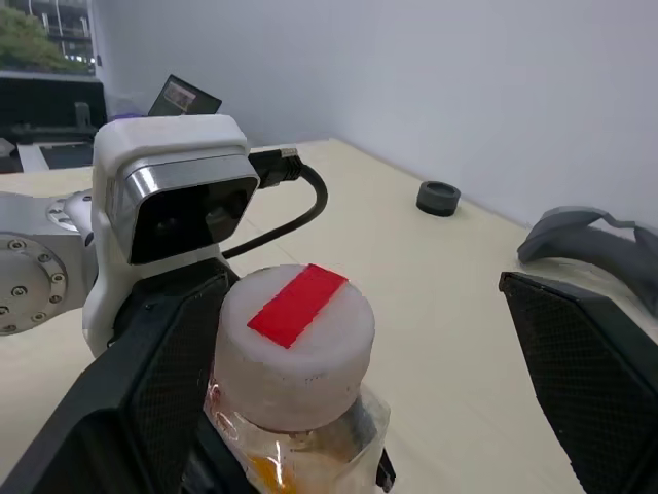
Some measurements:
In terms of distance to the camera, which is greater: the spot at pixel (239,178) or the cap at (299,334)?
spot at pixel (239,178)
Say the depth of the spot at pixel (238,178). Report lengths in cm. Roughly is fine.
13
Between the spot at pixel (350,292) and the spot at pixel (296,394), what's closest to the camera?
spot at pixel (296,394)
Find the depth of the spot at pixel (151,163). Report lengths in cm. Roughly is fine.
12
